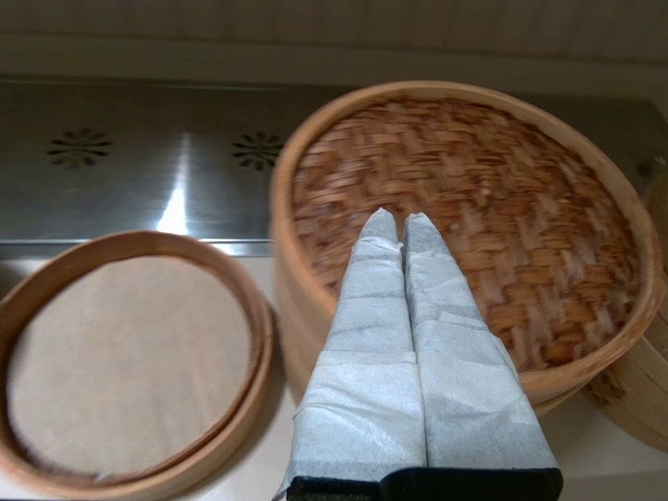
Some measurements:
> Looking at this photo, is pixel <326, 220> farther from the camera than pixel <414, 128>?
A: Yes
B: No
B
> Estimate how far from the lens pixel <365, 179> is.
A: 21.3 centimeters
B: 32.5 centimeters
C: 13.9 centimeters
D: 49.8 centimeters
B
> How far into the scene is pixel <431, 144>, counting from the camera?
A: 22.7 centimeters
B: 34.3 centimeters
B
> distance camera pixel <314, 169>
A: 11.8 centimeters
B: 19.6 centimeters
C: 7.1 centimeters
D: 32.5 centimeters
D
